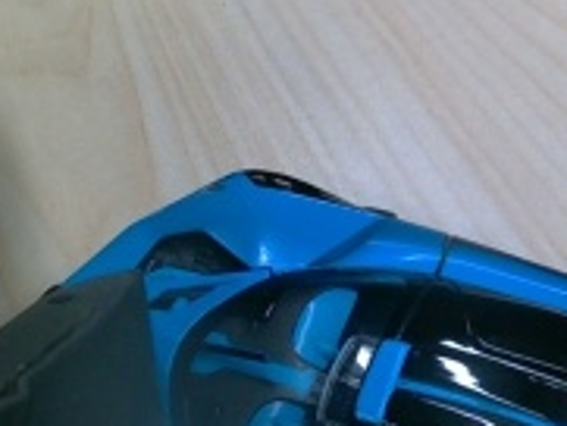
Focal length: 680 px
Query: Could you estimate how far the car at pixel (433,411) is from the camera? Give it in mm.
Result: 75 mm
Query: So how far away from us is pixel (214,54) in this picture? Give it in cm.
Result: 17.7 cm
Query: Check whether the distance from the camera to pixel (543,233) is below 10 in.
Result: yes
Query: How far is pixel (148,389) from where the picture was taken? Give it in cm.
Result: 8.5 cm
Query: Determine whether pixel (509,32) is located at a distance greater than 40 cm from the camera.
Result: no
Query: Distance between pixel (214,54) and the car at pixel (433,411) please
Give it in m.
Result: 0.123 m
